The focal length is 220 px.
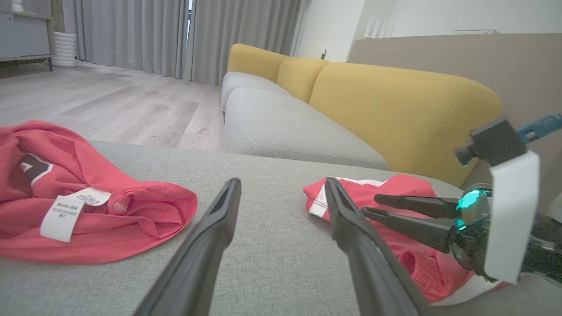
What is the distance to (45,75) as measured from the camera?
1.801 metres

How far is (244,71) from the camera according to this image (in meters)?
2.584

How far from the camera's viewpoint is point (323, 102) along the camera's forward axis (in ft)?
4.787

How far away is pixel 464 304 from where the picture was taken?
222 millimetres

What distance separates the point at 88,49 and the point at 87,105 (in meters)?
2.118

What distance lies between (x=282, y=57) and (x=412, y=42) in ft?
5.586

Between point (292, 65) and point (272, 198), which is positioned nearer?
point (272, 198)

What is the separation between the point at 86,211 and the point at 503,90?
120.2 centimetres

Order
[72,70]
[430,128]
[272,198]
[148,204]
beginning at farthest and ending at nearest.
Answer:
[72,70], [430,128], [272,198], [148,204]

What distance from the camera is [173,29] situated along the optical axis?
113.73 inches

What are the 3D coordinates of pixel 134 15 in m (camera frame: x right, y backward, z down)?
(-1.936, -2.711, -2.019)

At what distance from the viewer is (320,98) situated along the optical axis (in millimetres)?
1506

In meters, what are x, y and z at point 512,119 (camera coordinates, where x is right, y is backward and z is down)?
(0.826, -0.726, -0.176)

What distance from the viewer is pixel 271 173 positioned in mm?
373

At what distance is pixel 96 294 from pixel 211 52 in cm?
360.9

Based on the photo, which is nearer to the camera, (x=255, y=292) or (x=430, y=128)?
(x=255, y=292)

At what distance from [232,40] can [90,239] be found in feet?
11.765

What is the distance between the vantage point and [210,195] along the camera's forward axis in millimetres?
277

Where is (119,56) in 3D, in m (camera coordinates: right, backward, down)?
(-2.234, -2.872, -1.543)

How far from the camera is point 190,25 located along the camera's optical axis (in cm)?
293.3

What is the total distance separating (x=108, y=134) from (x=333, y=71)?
4.591 feet

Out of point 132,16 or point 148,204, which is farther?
point 132,16

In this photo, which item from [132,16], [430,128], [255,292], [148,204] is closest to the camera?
[255,292]
